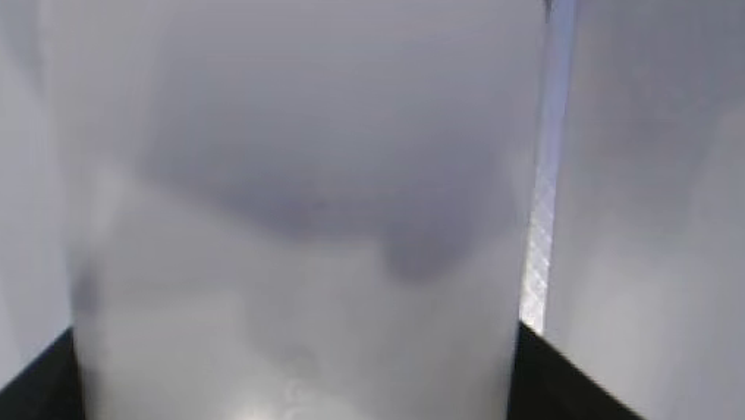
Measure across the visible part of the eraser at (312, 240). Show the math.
Physical size ~ 5.9 cm
Edges: (69, 240), (524, 240)
Size in pixels = 524 - 69 = 455 px
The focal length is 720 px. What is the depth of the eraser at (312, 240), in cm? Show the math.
Depth = focal length * physical size / size in pixels = 720 * 5.9 / 455 = 9.3 cm
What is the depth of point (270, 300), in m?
0.10
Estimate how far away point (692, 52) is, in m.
0.14
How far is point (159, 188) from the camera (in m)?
0.09
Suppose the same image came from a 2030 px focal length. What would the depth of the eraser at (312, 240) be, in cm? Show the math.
Depth = focal length * physical size / size in pixels = 2030 * 5.9 / 455 = 26.3 cm
